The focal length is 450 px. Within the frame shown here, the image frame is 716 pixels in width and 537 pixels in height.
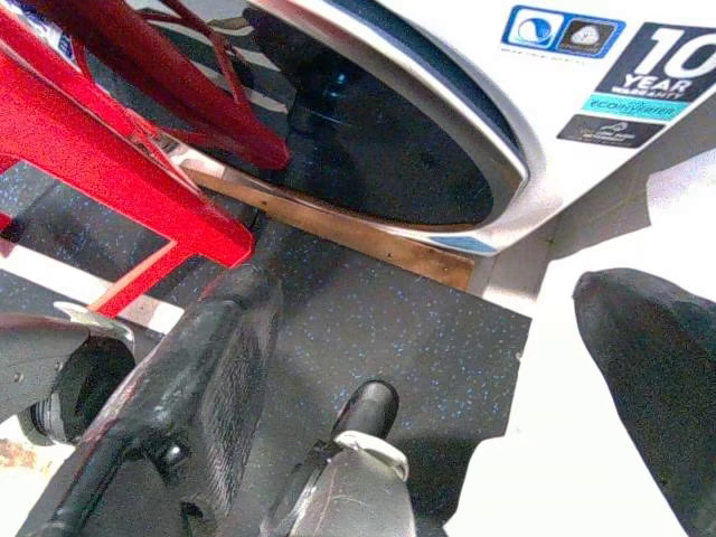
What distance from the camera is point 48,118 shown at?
36.6cm

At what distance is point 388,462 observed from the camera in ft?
1.176

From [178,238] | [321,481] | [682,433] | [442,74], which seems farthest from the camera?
[178,238]

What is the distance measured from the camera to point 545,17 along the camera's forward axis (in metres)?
0.185

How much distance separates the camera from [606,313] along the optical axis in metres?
0.090

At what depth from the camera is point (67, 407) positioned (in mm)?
337

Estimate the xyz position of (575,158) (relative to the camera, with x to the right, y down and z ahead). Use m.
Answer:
(0.143, -0.071, 0.298)

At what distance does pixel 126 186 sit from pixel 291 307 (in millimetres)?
307

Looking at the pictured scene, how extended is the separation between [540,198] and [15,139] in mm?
430

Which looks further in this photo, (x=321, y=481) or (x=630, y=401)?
(x=321, y=481)

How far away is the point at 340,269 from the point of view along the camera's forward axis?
0.700 m

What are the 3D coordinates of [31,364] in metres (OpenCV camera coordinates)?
(-0.225, 0.068, 0.305)

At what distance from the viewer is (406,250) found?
2.383 ft

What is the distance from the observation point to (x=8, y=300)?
0.753 meters

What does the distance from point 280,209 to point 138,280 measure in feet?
0.850

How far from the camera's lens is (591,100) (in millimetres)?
234

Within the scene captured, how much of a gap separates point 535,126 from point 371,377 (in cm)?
47.7

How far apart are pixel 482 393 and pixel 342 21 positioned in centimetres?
56.8

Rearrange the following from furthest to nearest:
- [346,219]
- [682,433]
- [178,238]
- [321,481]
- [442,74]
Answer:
1. [346,219]
2. [178,238]
3. [321,481]
4. [442,74]
5. [682,433]

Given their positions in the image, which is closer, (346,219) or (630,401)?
(630,401)

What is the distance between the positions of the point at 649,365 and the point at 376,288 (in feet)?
2.007

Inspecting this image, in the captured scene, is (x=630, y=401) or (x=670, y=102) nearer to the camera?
(x=630, y=401)

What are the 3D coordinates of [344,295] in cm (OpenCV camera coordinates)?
(-2.4, 4.8, 68.9)
